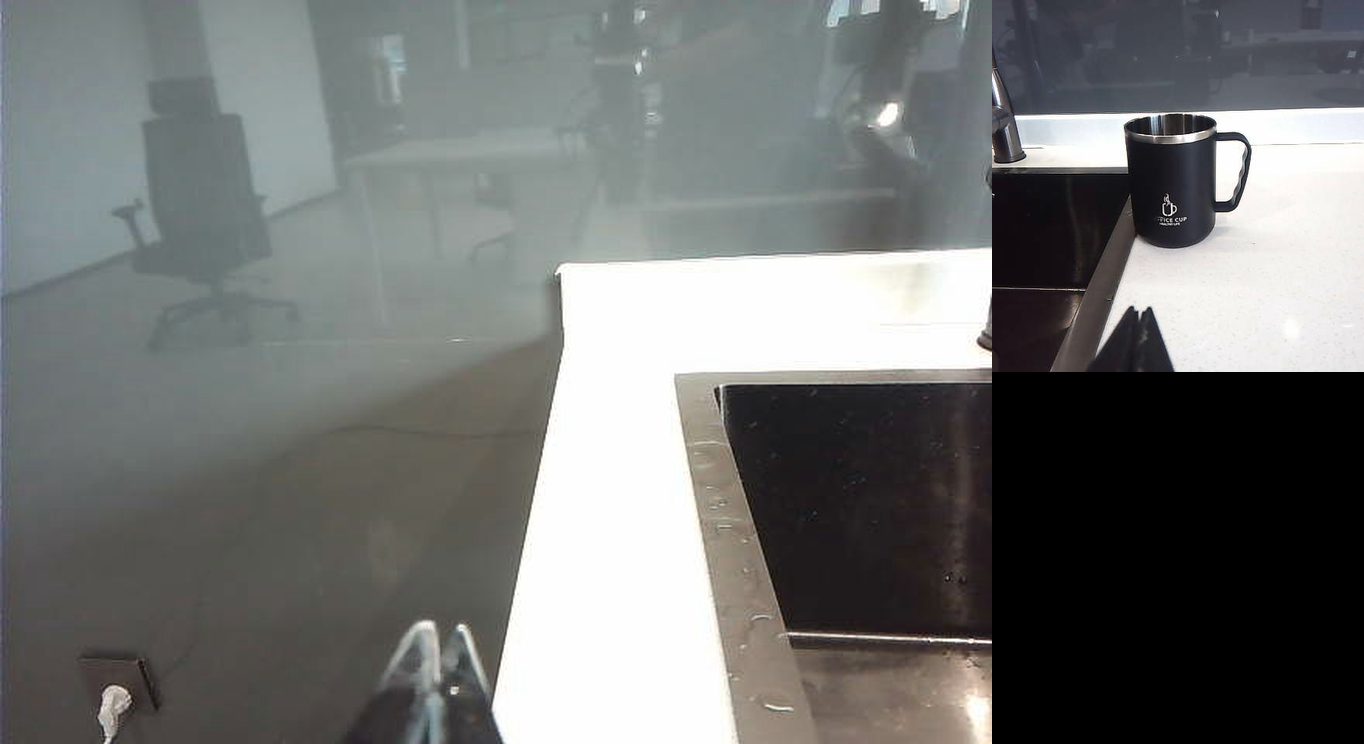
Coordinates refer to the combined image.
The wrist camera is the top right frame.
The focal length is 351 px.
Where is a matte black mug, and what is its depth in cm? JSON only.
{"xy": [1173, 181], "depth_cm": 29.8}
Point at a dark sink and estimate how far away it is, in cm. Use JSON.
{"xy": [1008, 232], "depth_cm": 54.4}
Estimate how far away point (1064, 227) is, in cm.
53.2
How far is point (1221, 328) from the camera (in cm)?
24.1
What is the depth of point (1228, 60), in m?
0.57
